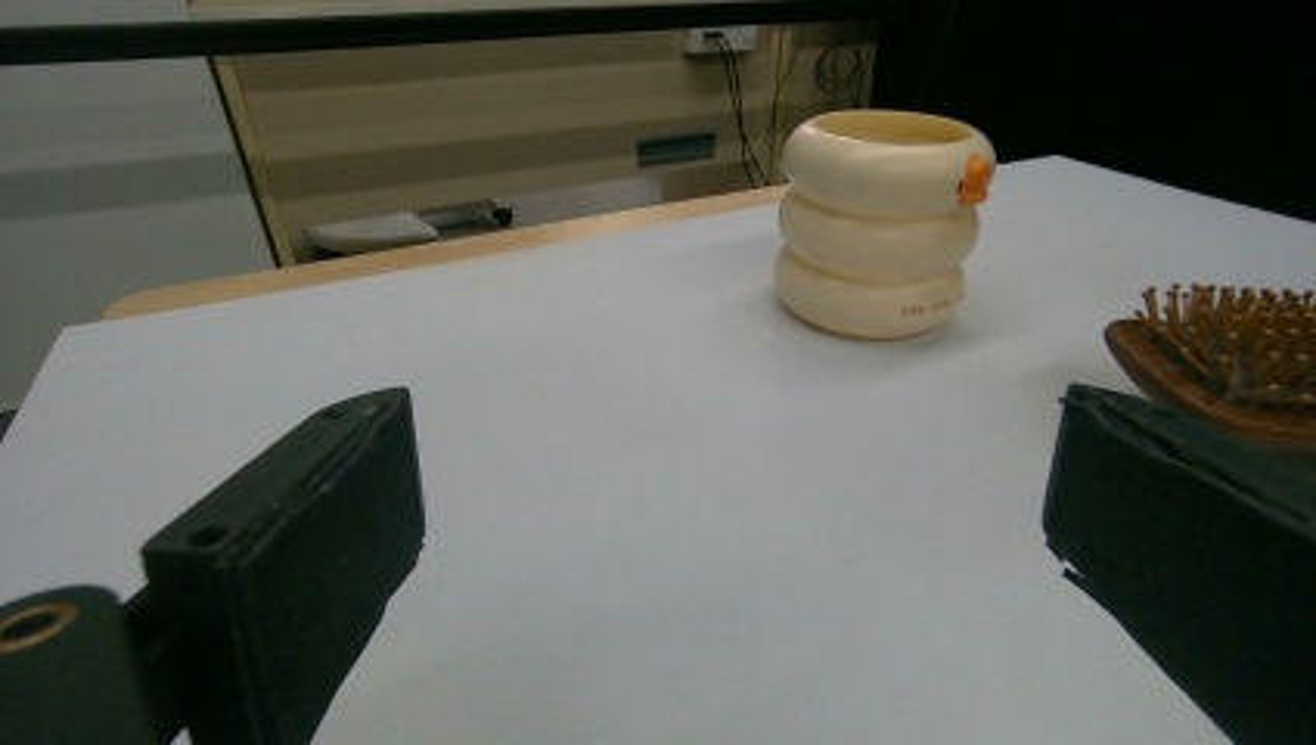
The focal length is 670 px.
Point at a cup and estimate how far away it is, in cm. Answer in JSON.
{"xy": [883, 225], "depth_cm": 31.6}
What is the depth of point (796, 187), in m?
0.338
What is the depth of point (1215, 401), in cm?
23.7
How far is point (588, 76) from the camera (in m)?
1.459
